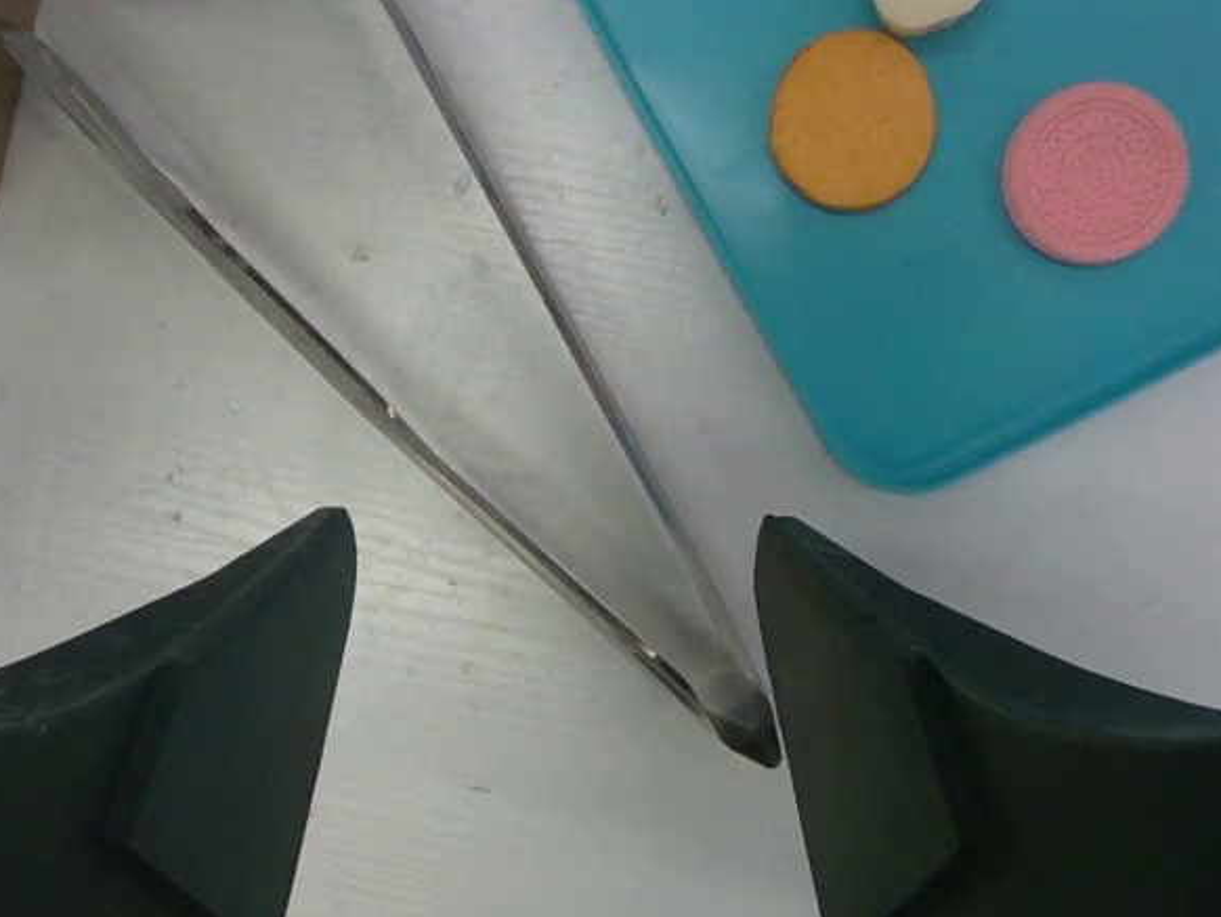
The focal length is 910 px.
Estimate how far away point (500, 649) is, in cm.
24.9
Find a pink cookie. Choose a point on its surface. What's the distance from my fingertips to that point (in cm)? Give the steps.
Where the fingertips would meet: at (549, 528), depth ≈ 14.9 cm
Pink cookie: at (1096, 171), depth ≈ 22.4 cm
Forward = object depth - fingertip depth = 22.4 - 14.9 = 7.5 cm
Right of the fingertips ≈ 13.4 cm
Down from the fingertips ≈ -7.9 cm
Straight-line distance = √(forward² + right² + down²) = √(7.5² + 13.4² + (-7.9)²) = 17.3 cm
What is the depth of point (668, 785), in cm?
24.9
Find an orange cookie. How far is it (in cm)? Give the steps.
Position in the image: (854, 122)
Edge pixels: (853, 30), (853, 210)
Size in the image = 210 - 30 = 180 px
Real size ≈ 4.4 cm
Depth = focal length · real size / size in the image = 910 · 4.4 / 180 = 22.2 cm
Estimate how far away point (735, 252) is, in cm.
23.7
